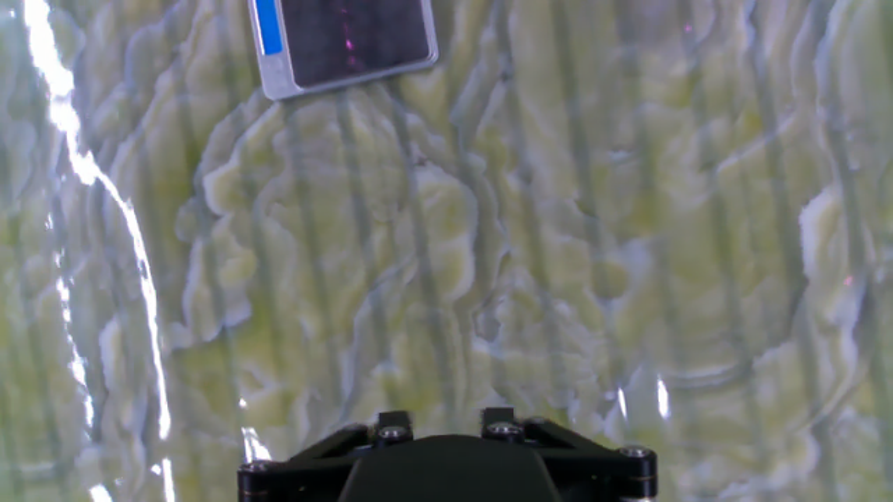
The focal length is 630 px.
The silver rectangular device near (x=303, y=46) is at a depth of 442 mm.
